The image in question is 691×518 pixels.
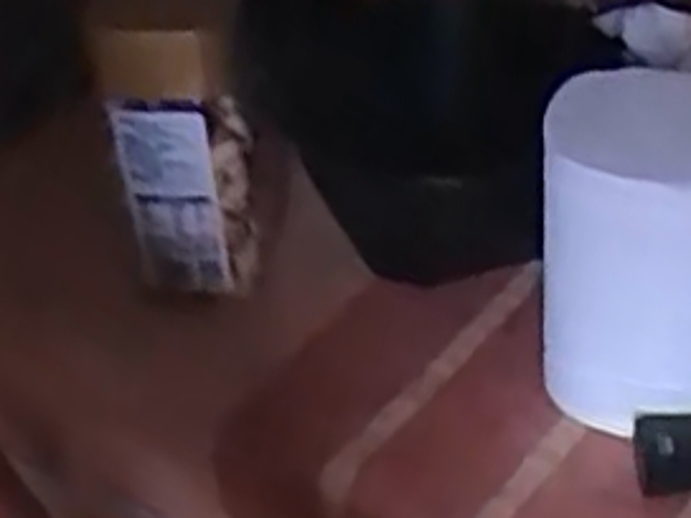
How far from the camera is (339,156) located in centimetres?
67.0

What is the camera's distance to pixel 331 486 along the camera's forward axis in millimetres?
598

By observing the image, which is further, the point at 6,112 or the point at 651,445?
the point at 6,112

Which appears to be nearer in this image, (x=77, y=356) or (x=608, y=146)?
(x=608, y=146)

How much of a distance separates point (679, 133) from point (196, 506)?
0.927ft

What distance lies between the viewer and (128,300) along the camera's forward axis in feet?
2.24

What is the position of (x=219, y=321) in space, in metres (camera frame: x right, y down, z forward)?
(-0.057, 0.028, 0.675)

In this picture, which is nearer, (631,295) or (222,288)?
(631,295)

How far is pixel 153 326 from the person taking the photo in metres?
0.66

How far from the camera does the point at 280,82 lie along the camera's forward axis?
0.72 m

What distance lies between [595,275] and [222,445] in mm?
183

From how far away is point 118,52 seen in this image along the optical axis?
62.0 cm

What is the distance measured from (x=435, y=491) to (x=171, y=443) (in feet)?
0.45

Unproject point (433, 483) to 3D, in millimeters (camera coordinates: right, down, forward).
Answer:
(35, 91, 591)

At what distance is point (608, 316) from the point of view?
576 millimetres

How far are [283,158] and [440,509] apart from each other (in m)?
0.20

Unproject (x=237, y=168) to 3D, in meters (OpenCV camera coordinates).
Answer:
(-0.047, -0.039, 0.653)

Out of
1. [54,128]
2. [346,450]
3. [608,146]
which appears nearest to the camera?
[608,146]

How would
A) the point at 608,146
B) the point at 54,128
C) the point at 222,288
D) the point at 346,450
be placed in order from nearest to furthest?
the point at 608,146
the point at 346,450
the point at 222,288
the point at 54,128

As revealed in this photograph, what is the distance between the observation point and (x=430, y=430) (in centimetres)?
62.2

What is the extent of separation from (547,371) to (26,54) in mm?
486

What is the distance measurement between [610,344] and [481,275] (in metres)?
0.10

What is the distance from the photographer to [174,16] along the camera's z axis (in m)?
0.62
